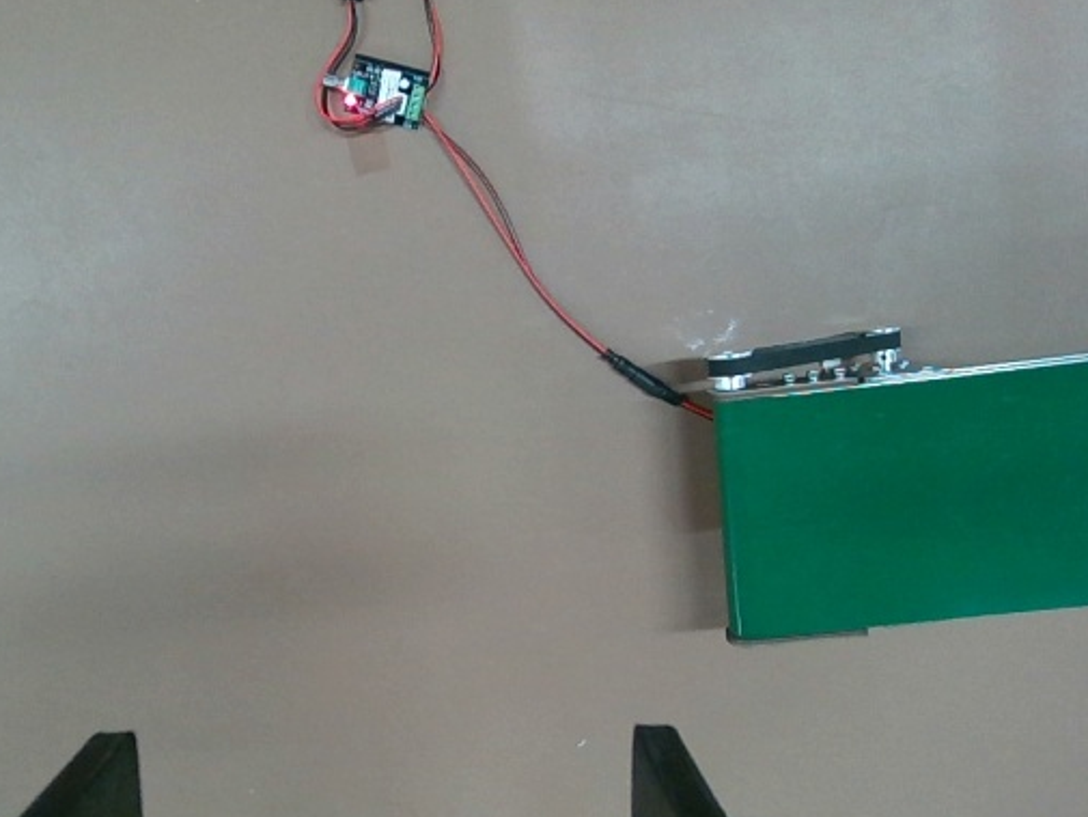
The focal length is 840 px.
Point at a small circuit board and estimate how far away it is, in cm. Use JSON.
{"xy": [382, 87], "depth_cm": 51.7}
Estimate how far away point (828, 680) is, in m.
0.582
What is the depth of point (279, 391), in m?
0.568
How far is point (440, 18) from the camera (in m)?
0.518
